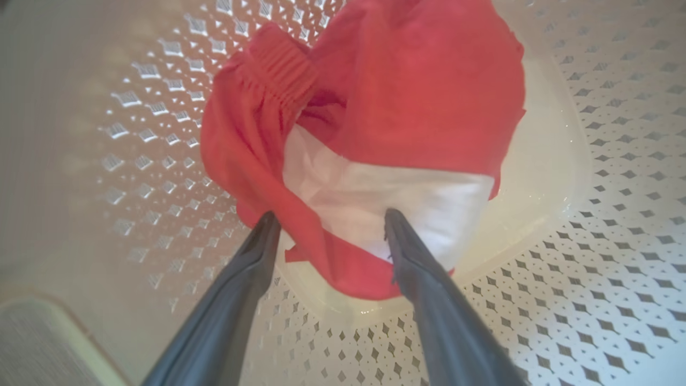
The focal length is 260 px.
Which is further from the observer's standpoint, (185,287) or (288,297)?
(288,297)

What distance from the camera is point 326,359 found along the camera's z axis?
0.187 m

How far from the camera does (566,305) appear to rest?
152mm

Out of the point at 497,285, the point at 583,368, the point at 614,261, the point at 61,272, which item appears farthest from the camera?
the point at 497,285

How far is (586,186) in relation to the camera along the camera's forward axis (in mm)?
178

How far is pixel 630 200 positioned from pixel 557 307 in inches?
3.15

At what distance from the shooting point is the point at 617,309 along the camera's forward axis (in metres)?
0.134

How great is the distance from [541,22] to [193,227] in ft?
0.787

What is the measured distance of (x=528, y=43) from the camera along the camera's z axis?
0.542 feet

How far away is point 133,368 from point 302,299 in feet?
0.415

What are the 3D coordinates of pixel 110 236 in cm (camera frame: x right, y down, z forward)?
(-9.6, 2.1, 10.7)

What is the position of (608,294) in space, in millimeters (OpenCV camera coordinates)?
(155, 63, 143)

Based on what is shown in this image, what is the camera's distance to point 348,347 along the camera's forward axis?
0.196 meters

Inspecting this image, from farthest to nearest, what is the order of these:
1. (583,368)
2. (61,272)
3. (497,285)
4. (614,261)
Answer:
(497,285)
(614,261)
(583,368)
(61,272)

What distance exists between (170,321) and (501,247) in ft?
0.741

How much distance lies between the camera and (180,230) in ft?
0.477

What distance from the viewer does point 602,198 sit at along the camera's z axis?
0.555ft

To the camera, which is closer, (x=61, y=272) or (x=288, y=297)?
(x=61, y=272)

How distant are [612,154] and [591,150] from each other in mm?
13

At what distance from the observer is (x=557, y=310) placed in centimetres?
15.3

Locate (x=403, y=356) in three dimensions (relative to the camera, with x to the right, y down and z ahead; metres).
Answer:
(0.043, 0.117, 0.176)

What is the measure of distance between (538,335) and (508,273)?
51 mm

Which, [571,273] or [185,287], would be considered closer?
[185,287]
